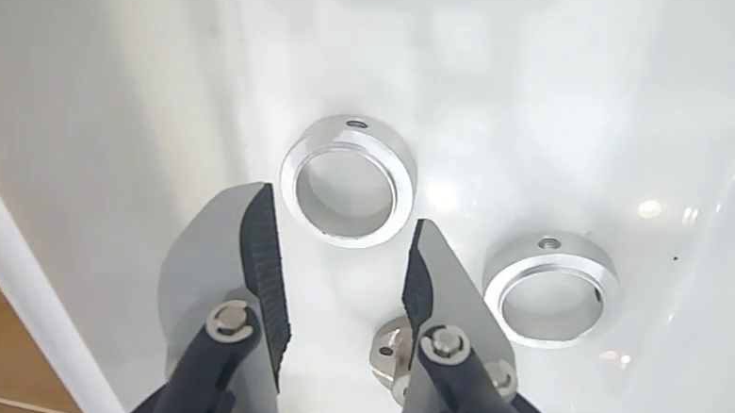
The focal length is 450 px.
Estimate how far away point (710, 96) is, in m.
0.128
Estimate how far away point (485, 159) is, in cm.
15.7
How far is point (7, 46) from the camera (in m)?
0.174
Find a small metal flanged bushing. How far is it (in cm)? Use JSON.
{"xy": [348, 180], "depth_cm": 17.4}
